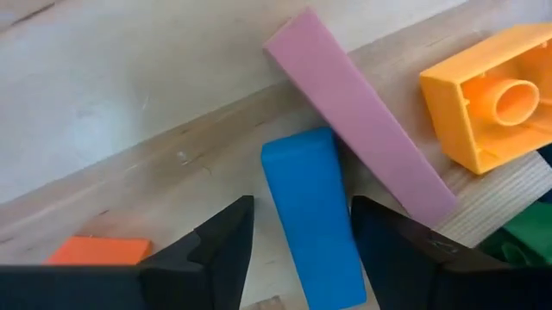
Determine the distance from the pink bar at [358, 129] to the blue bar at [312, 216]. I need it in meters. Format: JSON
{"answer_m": 0.034}

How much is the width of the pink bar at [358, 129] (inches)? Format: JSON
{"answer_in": 0.6}

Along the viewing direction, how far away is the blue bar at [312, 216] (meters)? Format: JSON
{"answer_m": 0.097}

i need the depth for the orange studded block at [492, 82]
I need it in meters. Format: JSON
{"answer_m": 0.078}

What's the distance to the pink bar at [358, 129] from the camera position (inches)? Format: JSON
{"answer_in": 3.3}

